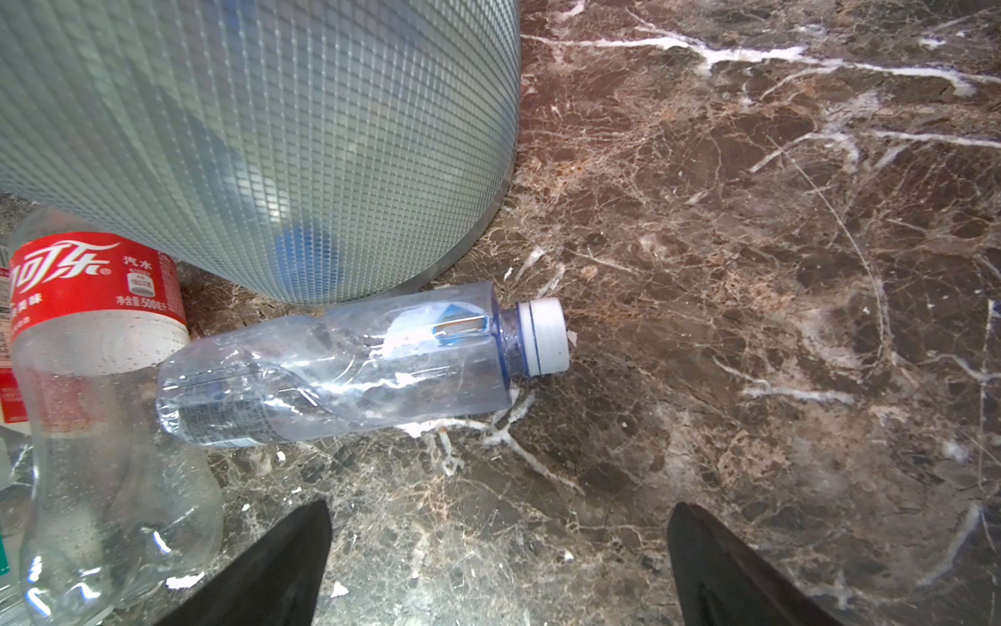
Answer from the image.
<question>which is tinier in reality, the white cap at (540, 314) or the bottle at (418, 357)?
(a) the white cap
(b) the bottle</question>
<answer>(a)</answer>
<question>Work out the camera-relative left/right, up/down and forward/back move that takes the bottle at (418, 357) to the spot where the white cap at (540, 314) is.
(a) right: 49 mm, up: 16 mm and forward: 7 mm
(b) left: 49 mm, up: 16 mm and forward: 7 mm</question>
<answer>(a)</answer>
